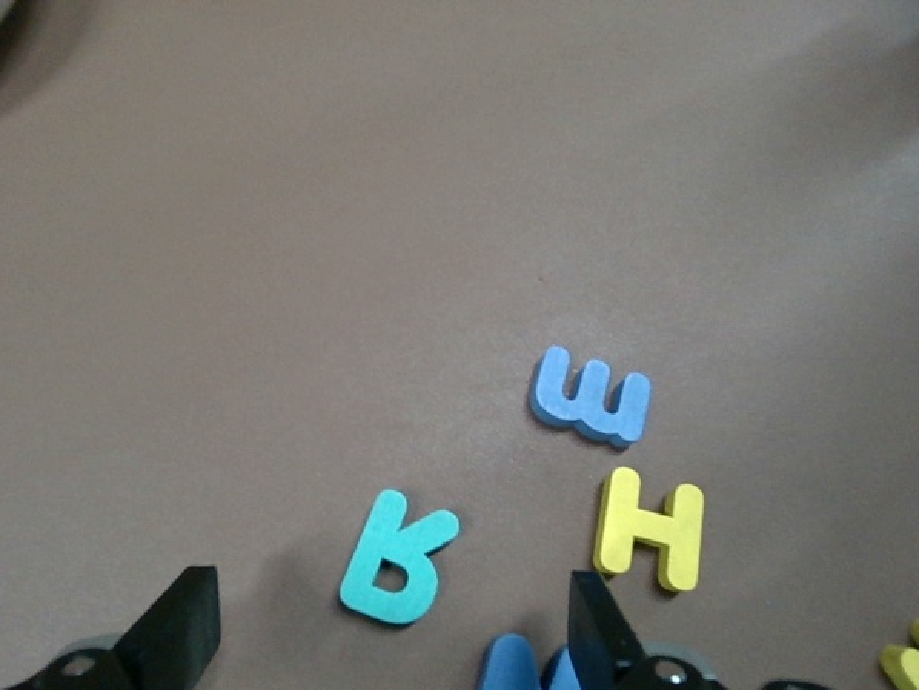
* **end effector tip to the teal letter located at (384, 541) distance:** 16 millimeters
